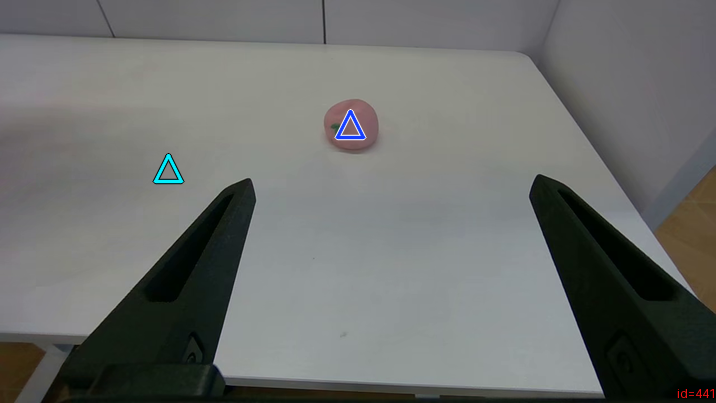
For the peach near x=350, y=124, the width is 63 mm.
